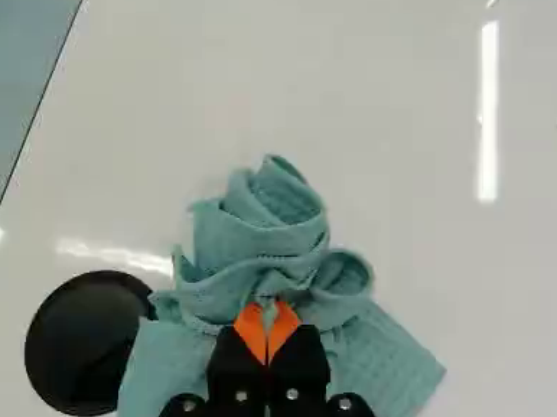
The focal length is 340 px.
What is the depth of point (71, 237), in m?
0.236
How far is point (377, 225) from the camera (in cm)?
23.6
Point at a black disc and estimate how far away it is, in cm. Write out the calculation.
Pixel: (64, 347)
Edge pixels: (55, 408), (113, 270)
Size in the image = √((113 − 55)² + (408 − 270)²) = 150 px
Physical size ≈ 8.9 cm
Depth = focal length × physical size / size in the image = 340 × 8.9 / 150 = 20.2 cm
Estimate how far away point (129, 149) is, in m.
0.255
